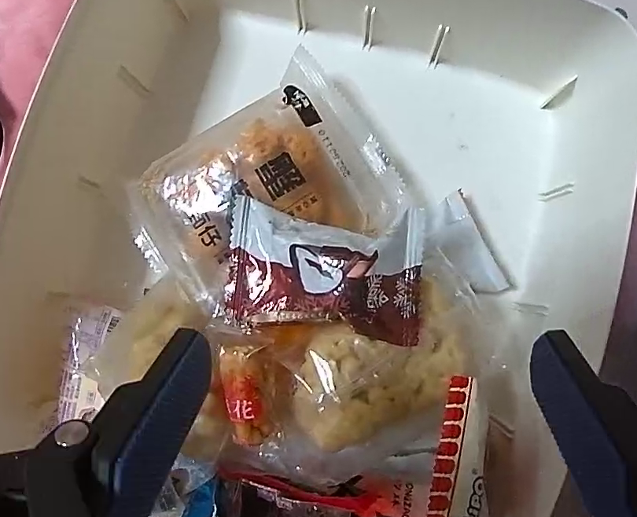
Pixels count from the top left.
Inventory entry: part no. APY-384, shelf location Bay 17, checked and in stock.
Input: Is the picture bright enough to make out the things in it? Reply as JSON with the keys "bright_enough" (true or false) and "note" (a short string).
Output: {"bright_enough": true, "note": "The scene is lit well enough to see the items, with some shiny glare on the plastic wrappers."}
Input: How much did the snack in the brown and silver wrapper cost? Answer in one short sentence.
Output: The photo doesn't show what it cost, so I can't tell.
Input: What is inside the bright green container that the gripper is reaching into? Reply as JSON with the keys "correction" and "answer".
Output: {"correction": "The container is white or cream, not bright green.", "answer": "It holds several wrapped snacks."}
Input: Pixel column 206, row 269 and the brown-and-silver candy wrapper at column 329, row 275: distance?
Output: Approx. 0.063 meters
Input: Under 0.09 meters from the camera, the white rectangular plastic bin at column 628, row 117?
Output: No
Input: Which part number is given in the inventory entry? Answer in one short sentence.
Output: The part number is APY-384.
